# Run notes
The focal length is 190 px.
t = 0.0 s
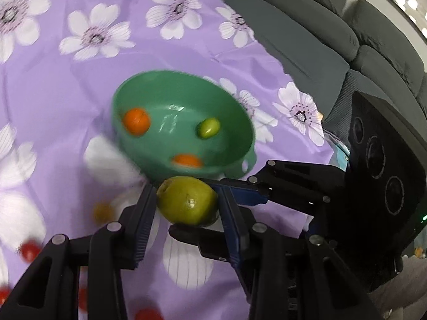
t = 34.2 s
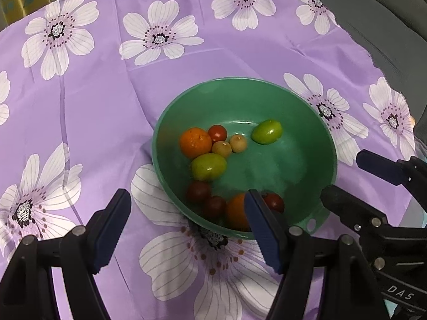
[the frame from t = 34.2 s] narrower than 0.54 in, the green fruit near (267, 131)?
No
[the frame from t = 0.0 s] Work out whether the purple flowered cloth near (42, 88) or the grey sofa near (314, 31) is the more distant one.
grey sofa
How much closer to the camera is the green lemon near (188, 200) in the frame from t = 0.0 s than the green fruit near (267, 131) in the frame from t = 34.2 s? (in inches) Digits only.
5.6
